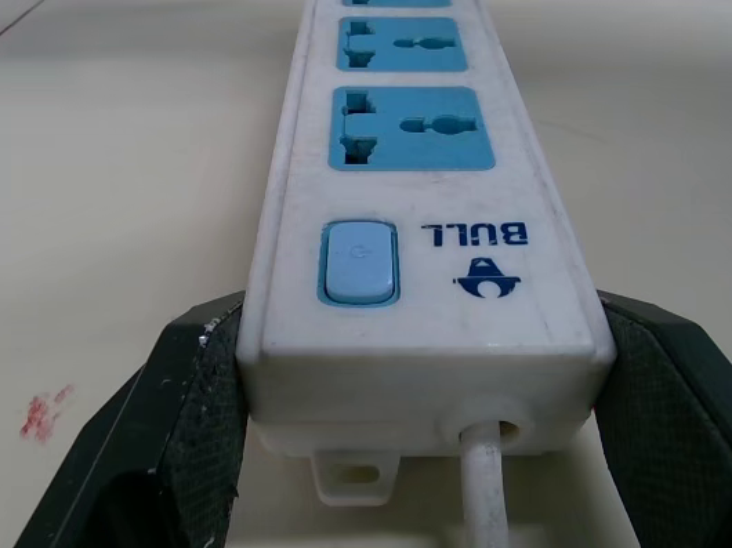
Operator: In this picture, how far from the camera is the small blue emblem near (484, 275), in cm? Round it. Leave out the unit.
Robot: 9
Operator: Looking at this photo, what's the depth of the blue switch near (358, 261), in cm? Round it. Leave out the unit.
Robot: 9
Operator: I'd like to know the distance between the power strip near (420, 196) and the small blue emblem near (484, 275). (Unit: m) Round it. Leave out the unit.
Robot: 0.02
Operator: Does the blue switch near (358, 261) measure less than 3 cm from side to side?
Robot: yep
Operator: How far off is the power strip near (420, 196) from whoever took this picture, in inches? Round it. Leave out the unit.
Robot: 4
